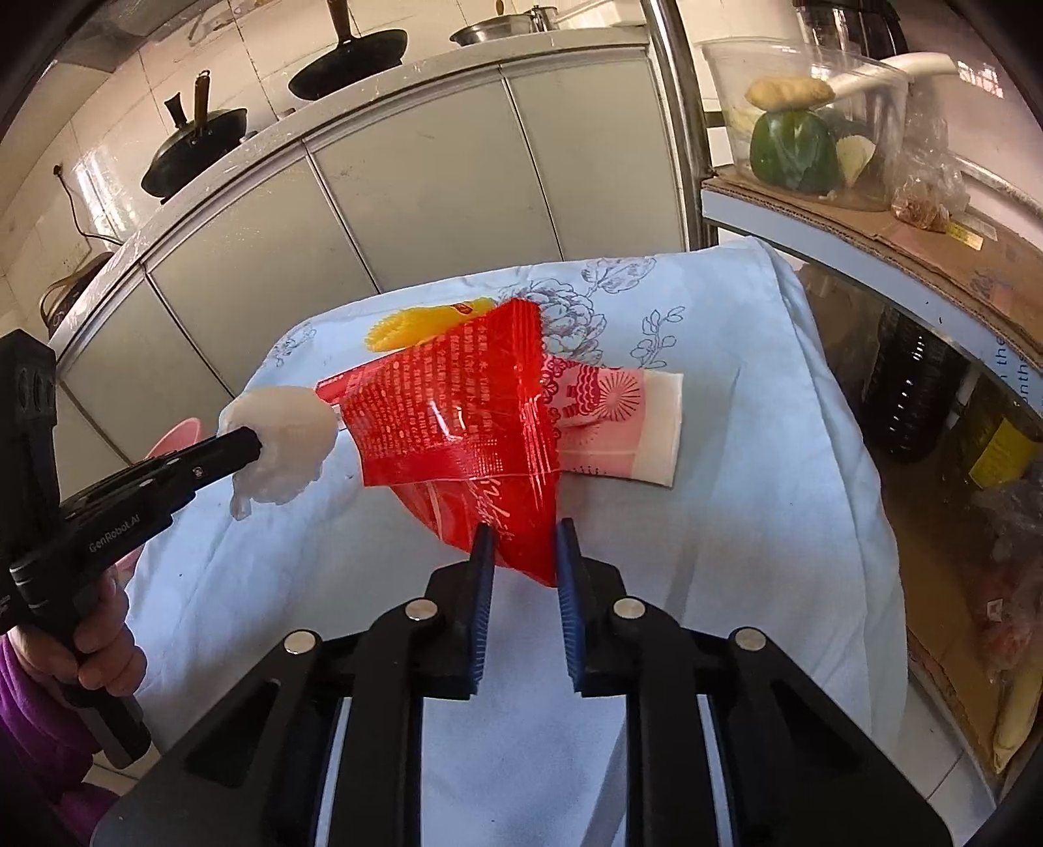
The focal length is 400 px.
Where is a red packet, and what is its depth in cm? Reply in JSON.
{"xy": [447, 421], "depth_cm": 12.5}
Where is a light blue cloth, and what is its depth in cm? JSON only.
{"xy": [769, 530], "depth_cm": 13.3}
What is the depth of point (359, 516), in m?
0.210
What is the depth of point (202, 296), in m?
0.554
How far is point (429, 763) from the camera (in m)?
0.110
